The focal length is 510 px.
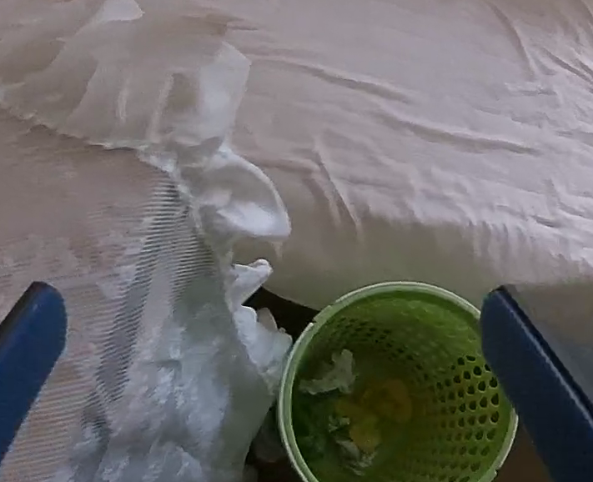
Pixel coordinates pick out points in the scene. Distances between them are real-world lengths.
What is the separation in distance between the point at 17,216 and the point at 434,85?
0.657 m

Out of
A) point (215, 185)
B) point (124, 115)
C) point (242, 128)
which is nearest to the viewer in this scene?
point (124, 115)

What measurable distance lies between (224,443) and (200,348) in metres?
0.200

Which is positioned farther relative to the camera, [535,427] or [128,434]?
[128,434]

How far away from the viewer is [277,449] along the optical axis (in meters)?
0.738

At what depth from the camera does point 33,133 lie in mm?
251

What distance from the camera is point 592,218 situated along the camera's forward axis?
674 mm

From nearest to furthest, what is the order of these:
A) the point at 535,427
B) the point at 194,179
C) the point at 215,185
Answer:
the point at 535,427, the point at 194,179, the point at 215,185

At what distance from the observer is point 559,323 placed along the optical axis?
65.5 cm

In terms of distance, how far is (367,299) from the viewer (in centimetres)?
57.2

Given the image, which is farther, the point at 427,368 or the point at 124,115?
the point at 427,368

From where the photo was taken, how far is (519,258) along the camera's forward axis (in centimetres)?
62.5

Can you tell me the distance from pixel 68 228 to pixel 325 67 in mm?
565

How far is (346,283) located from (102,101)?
1.415 feet

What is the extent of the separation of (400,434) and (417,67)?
22.00 inches

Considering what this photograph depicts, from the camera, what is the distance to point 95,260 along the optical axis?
0.231 m

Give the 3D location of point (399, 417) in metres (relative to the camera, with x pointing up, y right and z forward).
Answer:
(-0.268, 0.153, 0.733)

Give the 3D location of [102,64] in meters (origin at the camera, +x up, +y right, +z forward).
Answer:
(0.097, -0.109, 0.261)

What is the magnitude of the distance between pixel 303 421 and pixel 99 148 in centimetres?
56.2

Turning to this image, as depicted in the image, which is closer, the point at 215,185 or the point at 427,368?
the point at 215,185

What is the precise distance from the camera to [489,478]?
0.489 metres

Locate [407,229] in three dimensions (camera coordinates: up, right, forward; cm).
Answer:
(1.2, 13.7, 62.7)

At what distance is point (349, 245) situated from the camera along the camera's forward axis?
627 millimetres
